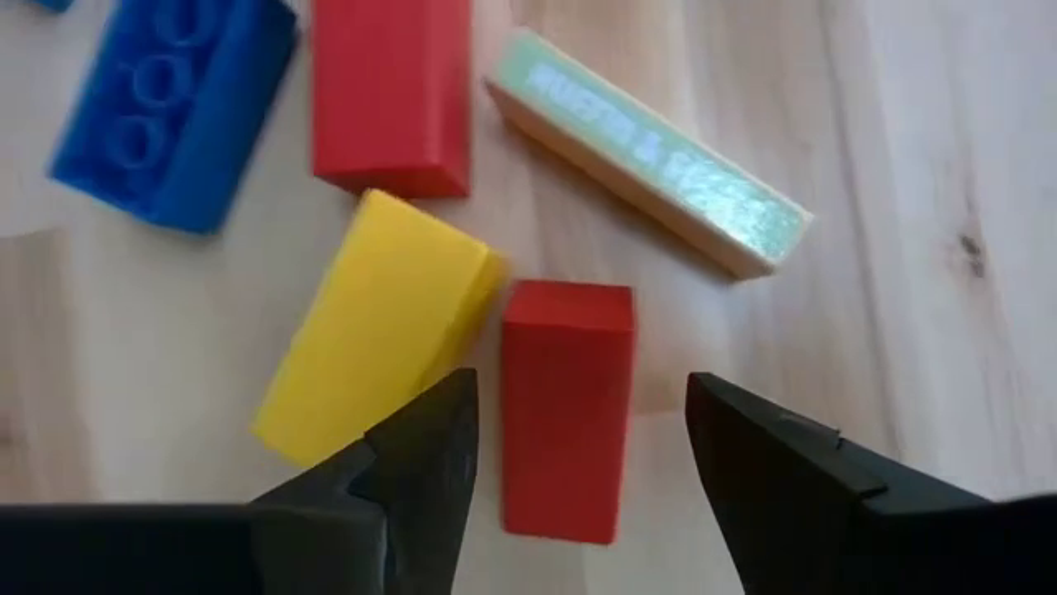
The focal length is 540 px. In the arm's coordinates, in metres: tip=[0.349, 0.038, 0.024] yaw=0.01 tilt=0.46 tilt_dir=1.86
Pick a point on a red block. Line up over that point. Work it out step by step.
Red block: pixel (567, 407)
Where the gripper would land: (589, 389)
Error right in the image ~ -0.005 m
Error up in the image ~ -0.004 m
Image right, in the arm's axes = (cos(yaw), sin(yaw)) = (cos(0.01), sin(0.01)) = (1.000, 0.010)
Image up, in the arm's axes = (-sin(yaw), cos(yaw)) = (-0.010, 1.000)
Move = error right * image right + error up * image up = -0.005 * (1.000, 0.010) + (-0.004) * (-0.010, 1.000) = (-0.005, -0.004) m
Goal = tip + move = (0.349, 0.038) + (-0.005, -0.004) = (0.344, 0.034) m
Length of the move = sqrt((-0.005)**2 + (-0.004)**2) = 0.006 m
Lined up already (within 0.02 m)? 0.006 < 0.02, so yes
